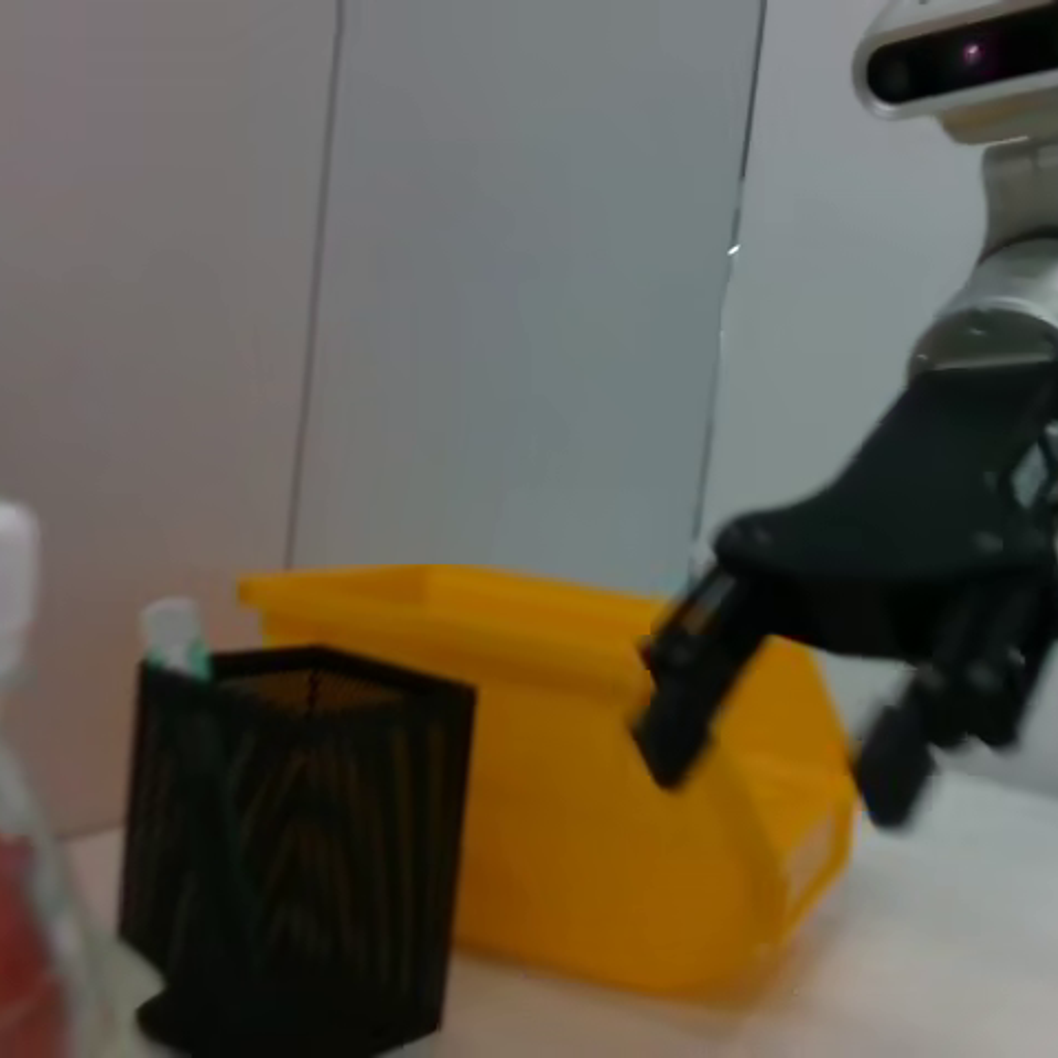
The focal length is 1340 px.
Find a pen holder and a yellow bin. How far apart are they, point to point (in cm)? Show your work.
Pen holder: pixel (300, 781), depth ≈ 35.9 cm
Yellow bin: pixel (598, 876), depth ≈ 46.4 cm
Gap across the image ≈ 9.2 cm
Depth gap = 46.4 − 35.9 = 10.5 cm
Total distance = √(gap across the image² + depth gap²) = √(9.2² + 10.5²) = 14.0 cm
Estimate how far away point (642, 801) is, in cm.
45.4
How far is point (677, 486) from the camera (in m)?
0.948
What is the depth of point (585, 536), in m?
0.851
